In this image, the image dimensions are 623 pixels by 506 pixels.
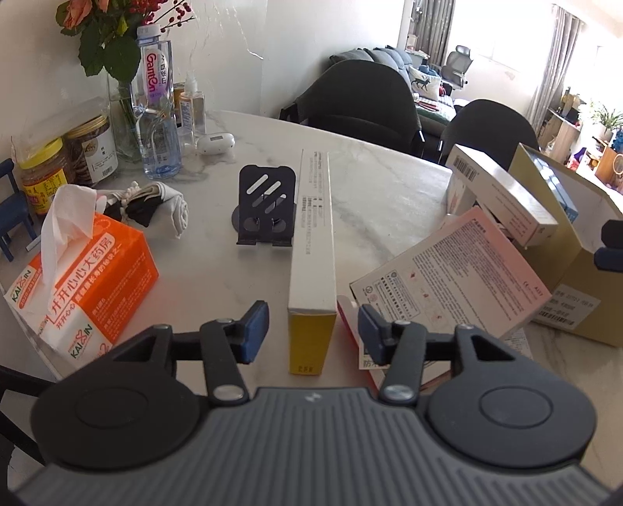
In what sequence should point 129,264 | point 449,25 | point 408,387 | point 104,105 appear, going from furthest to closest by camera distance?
point 449,25, point 104,105, point 129,264, point 408,387

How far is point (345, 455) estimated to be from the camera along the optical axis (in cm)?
4.1

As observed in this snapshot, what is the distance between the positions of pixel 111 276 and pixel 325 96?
1.05 m

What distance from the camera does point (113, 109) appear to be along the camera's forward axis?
0.32 metres

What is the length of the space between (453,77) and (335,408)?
4.39 metres

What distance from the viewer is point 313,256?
0.510 ft

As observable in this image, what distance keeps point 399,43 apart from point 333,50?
2560mm

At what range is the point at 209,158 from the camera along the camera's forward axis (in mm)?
430

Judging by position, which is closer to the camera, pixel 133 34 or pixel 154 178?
pixel 133 34

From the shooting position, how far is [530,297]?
0.503ft

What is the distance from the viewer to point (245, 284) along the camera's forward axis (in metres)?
0.26

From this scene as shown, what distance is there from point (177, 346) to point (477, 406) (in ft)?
0.30

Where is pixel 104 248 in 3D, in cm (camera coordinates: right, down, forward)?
(-16.5, 0.6, 18.7)

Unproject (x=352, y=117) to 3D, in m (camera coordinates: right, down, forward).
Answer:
(0.160, -0.500, 1.099)

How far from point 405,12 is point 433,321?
12.963ft

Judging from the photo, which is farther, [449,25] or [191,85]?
[449,25]

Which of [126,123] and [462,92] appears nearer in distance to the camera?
[126,123]

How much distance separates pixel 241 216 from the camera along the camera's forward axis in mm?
289

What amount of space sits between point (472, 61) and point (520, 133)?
336.0 cm

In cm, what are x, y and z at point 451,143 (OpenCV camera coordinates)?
(49.0, -34.6, 90.2)

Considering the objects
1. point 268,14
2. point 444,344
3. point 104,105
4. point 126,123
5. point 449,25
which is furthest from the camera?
point 449,25

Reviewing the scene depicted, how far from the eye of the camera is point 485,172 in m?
0.24

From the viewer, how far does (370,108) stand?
1.03 m
